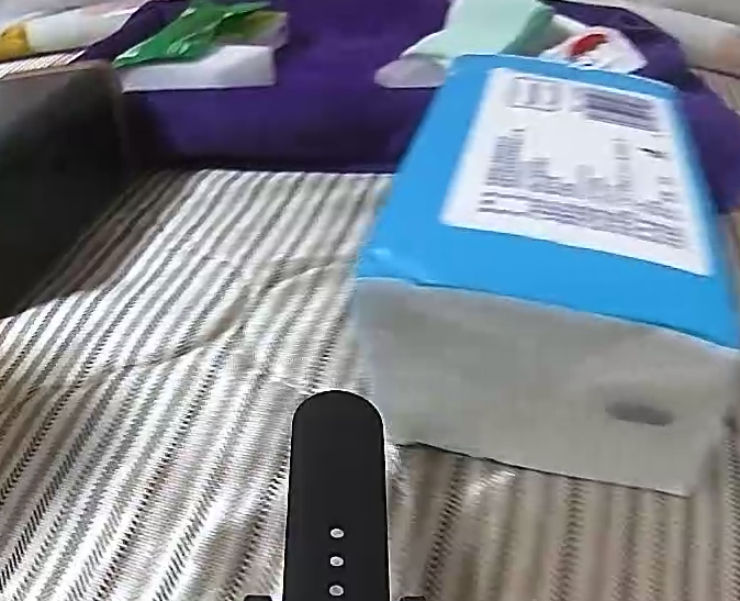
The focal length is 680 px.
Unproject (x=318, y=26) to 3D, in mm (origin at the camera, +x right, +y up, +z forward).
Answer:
(-33, 194, 449)

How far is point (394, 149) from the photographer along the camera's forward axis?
11.57 inches

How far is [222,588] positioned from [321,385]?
0.229 ft

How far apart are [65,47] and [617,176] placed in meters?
0.518

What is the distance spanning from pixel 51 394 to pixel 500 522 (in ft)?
0.486

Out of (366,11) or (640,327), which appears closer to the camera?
(640,327)

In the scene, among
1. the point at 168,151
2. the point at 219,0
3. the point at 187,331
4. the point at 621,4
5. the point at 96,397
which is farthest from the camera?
the point at 219,0

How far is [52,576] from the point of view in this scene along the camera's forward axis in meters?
0.154

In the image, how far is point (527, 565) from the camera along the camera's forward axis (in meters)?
0.152

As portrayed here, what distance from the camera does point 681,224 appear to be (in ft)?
0.516

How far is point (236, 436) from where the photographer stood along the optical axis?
18.7 centimetres

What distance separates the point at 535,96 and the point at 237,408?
0.463ft

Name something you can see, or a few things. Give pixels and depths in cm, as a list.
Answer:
- black watch strap (336, 576): 11.9 cm
- blue tissue pack (553, 245): 14.9 cm

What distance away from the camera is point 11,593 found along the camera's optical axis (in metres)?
0.149

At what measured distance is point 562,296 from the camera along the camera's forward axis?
0.452 ft

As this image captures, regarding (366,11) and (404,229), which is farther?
(366,11)

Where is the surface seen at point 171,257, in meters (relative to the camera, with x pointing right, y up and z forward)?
(-0.078, 0.019, 0.261)

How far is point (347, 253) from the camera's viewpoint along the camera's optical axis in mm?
255
